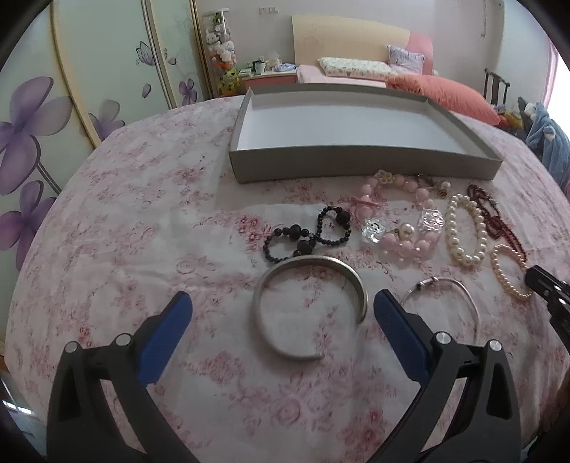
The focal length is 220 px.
For this photo, is the surface at (x=409, y=211) or the silver cuff located at (x=306, y=303) closer to the camera?
A: the silver cuff located at (x=306, y=303) B: the surface at (x=409, y=211)
A: the silver cuff located at (x=306, y=303)
please estimate depth for the surface at (x=126, y=233)
A: 55.7 inches B: 27.3 inches C: 13.4 inches D: 6.6 inches
D: 6.6 inches
which one is more distant the surface at (x=376, y=110) or the surface at (x=377, y=166)
A: the surface at (x=377, y=166) B: the surface at (x=376, y=110)
B: the surface at (x=376, y=110)
